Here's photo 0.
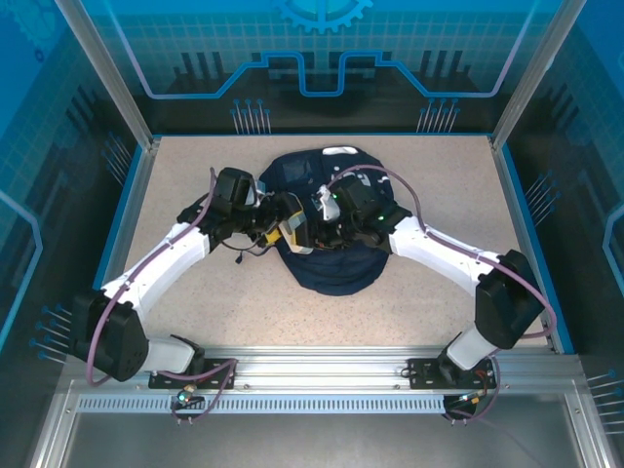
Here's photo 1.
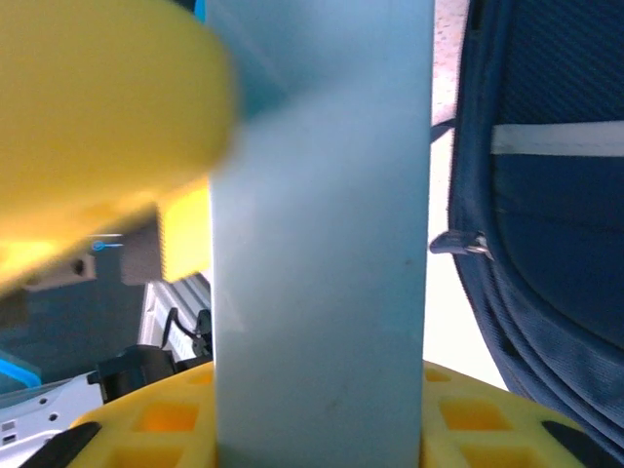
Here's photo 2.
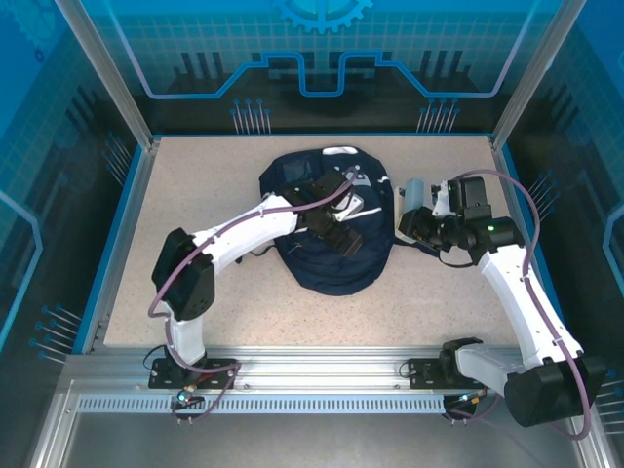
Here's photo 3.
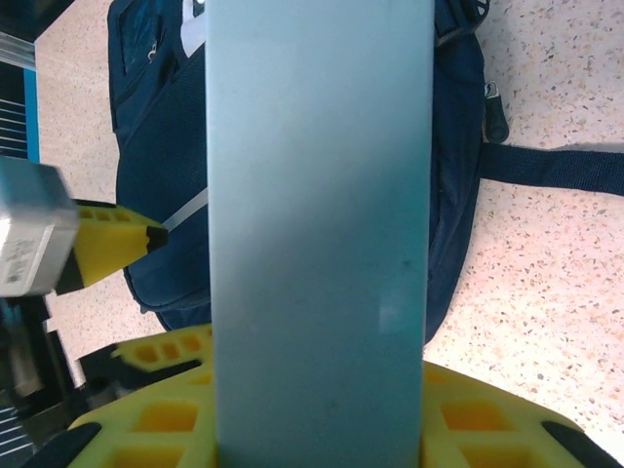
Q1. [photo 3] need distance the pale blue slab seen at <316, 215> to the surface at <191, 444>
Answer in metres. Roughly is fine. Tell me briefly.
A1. About 0.04 meters apart.

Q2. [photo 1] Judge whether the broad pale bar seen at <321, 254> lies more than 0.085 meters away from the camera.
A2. No.

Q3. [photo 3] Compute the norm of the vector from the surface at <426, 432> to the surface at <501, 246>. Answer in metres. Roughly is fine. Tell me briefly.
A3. Looks like 0.22 meters.

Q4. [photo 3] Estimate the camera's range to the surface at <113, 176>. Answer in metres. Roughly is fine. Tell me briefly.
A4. It's 0.54 meters away.

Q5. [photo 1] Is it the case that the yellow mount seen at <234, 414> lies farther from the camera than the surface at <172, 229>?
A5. No.

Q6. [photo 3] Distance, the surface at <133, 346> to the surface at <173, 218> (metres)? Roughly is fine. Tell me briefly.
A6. Somewhere around 0.12 meters.

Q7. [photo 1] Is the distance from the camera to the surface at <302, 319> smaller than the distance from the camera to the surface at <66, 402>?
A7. Yes.

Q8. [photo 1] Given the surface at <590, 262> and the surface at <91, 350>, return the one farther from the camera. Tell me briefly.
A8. The surface at <91, 350> is deeper.

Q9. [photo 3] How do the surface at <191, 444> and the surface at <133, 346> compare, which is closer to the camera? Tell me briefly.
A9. The surface at <191, 444> is in front.

